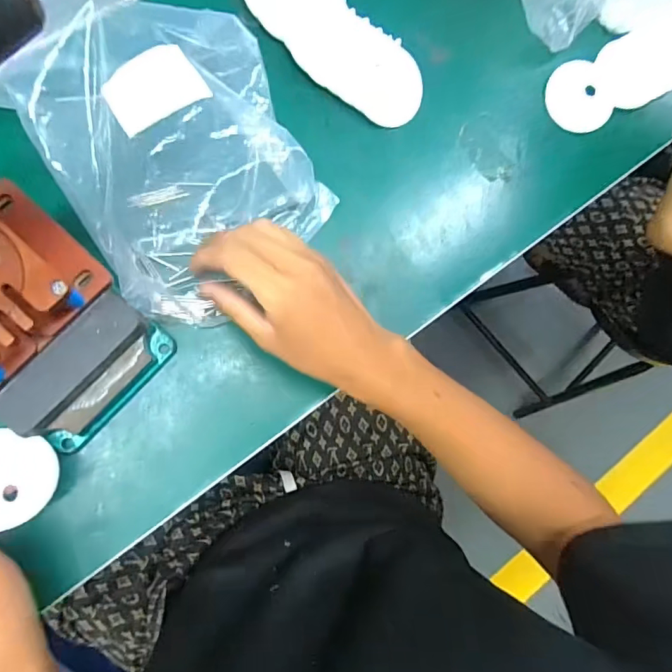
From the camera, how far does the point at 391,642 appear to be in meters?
0.275

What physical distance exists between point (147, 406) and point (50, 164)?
174mm

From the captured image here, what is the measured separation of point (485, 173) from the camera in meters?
0.437

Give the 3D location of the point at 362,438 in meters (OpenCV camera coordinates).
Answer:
(0.027, 0.116, 0.531)

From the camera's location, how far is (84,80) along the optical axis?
11.90 inches

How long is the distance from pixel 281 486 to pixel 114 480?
0.211 metres

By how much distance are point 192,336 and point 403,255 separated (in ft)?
0.613

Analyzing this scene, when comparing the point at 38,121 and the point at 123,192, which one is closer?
the point at 38,121

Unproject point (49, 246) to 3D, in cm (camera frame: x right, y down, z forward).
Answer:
(-16.9, -5.2, 26.9)

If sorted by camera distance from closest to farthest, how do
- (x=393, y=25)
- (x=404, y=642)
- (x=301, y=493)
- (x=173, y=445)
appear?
(x=404, y=642) < (x=173, y=445) < (x=393, y=25) < (x=301, y=493)

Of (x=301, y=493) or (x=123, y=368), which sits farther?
(x=301, y=493)

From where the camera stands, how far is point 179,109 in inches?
11.36

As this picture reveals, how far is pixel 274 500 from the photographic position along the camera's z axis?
0.494 metres

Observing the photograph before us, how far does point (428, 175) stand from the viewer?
0.423 metres

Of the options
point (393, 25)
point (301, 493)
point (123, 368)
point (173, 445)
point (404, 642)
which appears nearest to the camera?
point (404, 642)

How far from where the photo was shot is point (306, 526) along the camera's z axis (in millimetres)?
430

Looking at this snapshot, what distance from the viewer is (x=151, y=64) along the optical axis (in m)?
0.287

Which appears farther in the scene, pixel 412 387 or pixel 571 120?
pixel 571 120

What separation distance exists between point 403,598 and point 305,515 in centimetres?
15.4

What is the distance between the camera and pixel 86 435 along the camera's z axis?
1.046ft

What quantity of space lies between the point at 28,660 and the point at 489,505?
1.085 feet

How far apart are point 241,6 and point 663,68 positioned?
1.273 ft

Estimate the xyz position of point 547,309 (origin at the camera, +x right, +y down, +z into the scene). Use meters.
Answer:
(0.485, -0.056, 1.160)
